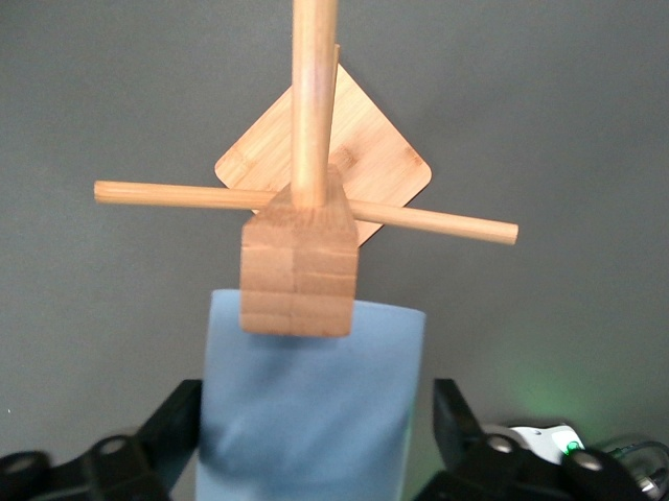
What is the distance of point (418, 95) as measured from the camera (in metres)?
0.40

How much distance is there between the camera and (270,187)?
405mm

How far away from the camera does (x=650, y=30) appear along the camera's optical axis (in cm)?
39.2

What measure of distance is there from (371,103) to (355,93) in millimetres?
18

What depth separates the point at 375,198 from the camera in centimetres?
41.3

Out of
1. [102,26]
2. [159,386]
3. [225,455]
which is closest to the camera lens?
[225,455]

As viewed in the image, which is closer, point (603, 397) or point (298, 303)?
point (298, 303)

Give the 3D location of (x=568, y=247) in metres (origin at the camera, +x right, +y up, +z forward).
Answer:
(0.255, 0.005, 0.444)

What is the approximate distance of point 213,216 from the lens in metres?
0.42

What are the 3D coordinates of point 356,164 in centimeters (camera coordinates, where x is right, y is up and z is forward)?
(1.9, 8.7, 40.2)

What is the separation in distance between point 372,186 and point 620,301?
32.0cm

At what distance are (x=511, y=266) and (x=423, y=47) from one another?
0.814 ft

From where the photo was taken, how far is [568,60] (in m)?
0.40

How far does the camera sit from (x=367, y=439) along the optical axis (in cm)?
12.4

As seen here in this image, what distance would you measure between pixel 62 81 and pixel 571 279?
1.863 feet

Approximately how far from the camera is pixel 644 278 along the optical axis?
1.495 feet

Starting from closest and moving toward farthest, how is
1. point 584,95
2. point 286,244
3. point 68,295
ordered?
point 286,244 < point 584,95 < point 68,295

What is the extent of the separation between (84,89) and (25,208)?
0.456 feet

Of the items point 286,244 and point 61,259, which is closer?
point 286,244

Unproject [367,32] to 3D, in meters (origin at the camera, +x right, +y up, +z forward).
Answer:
(0.029, 0.210, 0.384)

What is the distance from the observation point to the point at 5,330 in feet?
1.47

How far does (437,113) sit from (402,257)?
6.01 inches

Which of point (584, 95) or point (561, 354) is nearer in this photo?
point (584, 95)
